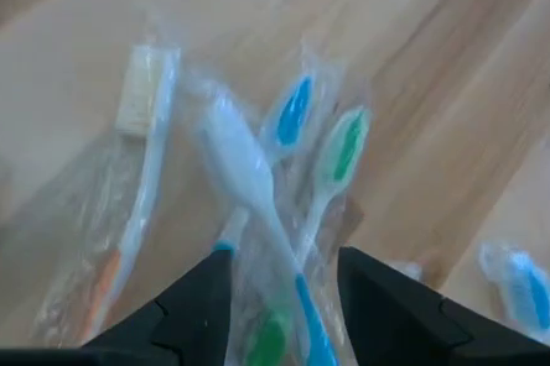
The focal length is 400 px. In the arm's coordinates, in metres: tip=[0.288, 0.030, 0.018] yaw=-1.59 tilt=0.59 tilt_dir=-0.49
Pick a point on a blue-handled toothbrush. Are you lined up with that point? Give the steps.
Blue-handled toothbrush: pixel (311, 333)
Where the gripper would land: (261, 258)
Error right in the picture ≈ 0.017 m
Error up in the picture ≈ -0.024 m
Picture right, in the arm's axes = (cos(yaw), sin(yaw)) = (cos(-1.59), sin(-1.59)) = (-0.019, -1.000)
Picture up, in the arm's axes = (-sin(yaw), cos(yaw)) = (1.000, -0.019)
Move = error right × picture right + error up × picture up = 0.017 × (-0.019, -1.000) + (-0.024) × (1.000, -0.019) = (-0.024, -0.017) m
Goal = tip + move = (0.288, 0.030) + (-0.024, -0.017) = (0.264, 0.013) m
Length of the move = √((-0.024)² + (-0.017)²) = 0.029 m
Lined up (within 0.02 m)? 0.029 ≥ 0.02, so no
